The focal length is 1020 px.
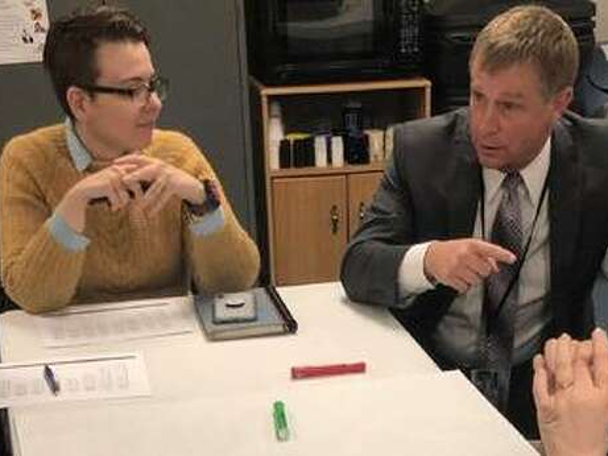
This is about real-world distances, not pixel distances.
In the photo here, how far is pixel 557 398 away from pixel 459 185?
31.0 inches

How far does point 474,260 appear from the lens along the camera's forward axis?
1.69 meters

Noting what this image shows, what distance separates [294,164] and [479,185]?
5.62ft

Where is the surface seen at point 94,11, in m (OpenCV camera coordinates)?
(-0.44, -0.46, 2.19)

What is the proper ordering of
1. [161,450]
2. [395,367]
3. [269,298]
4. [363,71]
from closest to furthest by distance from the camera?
[161,450] < [395,367] < [269,298] < [363,71]

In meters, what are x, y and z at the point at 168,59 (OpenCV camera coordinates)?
(-0.46, -0.57, 3.48)

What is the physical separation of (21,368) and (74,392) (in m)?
0.14

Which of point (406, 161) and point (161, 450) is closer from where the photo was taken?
point (161, 450)

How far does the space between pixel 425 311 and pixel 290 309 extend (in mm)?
264

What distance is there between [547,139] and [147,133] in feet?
2.71

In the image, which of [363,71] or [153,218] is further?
[363,71]

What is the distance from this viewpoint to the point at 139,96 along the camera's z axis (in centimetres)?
212

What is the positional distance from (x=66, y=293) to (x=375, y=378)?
25.4 inches

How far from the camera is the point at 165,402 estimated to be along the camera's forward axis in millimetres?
1542

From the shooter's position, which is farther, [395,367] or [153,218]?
[153,218]

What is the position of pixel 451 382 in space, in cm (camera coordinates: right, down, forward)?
(23, 24, 158)

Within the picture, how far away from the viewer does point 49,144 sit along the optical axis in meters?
2.14

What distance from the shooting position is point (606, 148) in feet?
6.48

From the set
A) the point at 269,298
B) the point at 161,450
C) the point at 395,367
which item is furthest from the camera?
the point at 269,298

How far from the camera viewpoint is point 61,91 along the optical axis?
2.17m

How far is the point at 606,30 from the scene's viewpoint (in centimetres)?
410

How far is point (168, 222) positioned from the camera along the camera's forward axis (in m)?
2.16

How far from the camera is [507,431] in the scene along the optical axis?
4.69 ft
